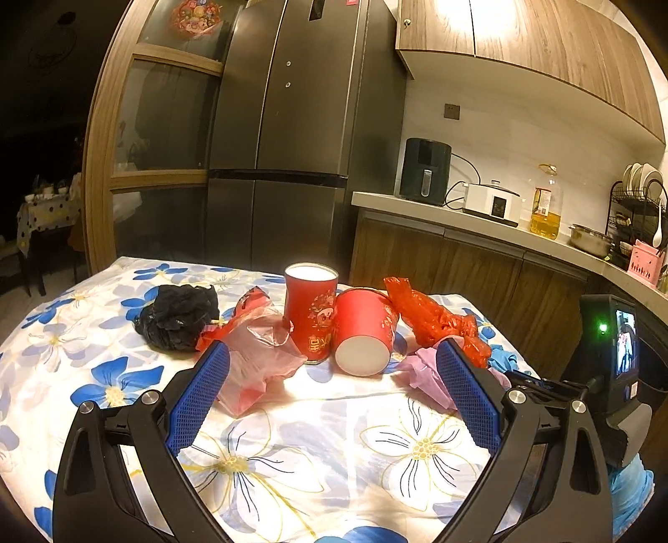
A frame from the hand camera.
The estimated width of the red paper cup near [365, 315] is 0.057 meters.
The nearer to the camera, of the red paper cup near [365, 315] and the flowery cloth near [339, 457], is the flowery cloth.
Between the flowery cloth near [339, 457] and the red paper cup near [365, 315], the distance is 0.133 meters.
